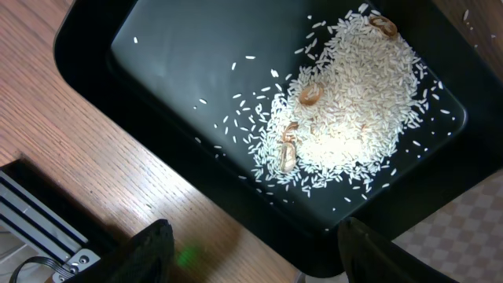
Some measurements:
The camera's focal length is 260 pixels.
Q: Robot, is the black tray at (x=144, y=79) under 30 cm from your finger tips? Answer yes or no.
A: yes
